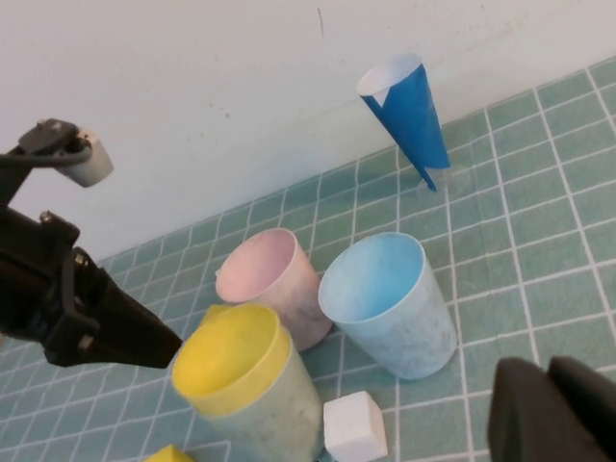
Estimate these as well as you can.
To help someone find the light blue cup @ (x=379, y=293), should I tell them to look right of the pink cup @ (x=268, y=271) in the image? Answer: yes
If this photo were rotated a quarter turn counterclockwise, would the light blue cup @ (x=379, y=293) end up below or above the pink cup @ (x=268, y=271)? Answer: above
